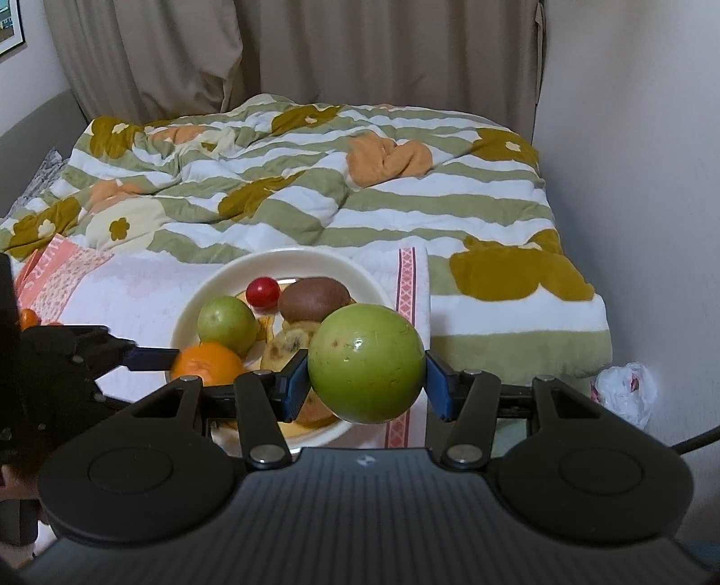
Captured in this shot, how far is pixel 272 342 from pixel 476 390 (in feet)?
0.559

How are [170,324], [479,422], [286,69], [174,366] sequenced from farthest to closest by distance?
[286,69], [170,324], [174,366], [479,422]

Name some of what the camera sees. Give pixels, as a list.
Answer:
- cloth (59,266)

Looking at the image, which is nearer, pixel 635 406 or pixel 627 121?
pixel 635 406

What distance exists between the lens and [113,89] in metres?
1.079

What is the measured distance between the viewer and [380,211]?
2.354 feet

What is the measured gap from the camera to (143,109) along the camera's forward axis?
1.169m

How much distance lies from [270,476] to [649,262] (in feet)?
2.377

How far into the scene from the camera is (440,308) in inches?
17.97

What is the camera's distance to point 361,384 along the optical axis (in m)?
0.111

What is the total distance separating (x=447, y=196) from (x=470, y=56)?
760 millimetres

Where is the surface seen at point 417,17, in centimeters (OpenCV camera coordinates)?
(19.0, -92.7, 93.0)

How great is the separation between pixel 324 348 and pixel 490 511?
85mm

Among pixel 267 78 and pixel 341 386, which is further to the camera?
pixel 267 78

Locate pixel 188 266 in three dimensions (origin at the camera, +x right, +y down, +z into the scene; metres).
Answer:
(-0.229, -0.014, 0.397)

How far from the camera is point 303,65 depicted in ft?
3.747

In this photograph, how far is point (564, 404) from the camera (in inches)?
2.97

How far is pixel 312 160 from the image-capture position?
0.832 meters
